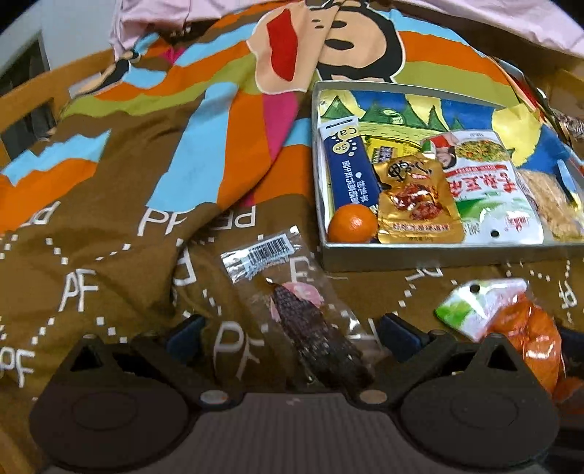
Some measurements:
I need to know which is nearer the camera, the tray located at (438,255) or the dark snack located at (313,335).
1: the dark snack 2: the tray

1

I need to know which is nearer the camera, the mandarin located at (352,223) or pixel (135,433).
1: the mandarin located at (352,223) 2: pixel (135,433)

2

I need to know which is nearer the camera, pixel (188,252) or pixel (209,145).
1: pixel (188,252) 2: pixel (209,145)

1

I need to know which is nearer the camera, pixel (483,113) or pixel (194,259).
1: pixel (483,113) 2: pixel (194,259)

2

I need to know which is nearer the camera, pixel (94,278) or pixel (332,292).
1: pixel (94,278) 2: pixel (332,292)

1

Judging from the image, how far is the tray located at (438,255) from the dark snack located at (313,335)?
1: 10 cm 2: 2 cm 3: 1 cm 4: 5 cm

1

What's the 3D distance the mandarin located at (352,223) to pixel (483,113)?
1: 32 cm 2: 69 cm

1

